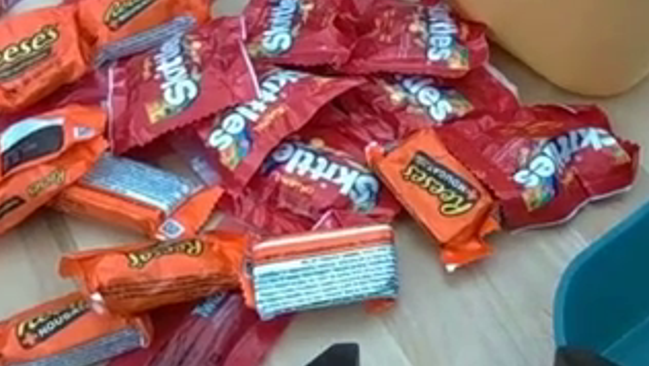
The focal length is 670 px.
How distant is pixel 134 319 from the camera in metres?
0.254

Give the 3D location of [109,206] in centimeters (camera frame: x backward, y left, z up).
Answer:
(-28.7, 8.8, -1.1)

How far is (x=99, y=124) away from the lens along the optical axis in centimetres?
30.7

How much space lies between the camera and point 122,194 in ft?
0.952

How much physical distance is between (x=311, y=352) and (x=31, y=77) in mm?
194

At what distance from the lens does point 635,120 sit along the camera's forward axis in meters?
0.310

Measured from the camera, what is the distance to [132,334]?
0.255 metres

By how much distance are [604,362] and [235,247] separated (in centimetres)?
20.4

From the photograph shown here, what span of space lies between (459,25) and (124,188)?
17.4 centimetres

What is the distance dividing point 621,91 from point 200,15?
0.702ft

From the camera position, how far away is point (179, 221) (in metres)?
0.292

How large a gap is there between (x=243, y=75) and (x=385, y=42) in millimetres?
71

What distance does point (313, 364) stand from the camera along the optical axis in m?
0.094

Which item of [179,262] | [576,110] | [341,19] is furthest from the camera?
[341,19]

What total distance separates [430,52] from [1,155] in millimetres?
194

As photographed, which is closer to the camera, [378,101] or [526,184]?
[526,184]

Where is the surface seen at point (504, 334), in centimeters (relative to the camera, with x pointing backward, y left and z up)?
(-25.3, -7.1, -5.9)

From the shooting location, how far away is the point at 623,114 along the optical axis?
12.34 inches

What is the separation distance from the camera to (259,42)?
33.9 cm

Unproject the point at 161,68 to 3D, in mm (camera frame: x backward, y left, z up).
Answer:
(-324, 74, 52)

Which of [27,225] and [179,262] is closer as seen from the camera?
[179,262]

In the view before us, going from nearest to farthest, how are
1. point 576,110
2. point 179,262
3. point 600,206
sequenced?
point 179,262 < point 600,206 < point 576,110

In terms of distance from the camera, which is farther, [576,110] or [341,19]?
[341,19]
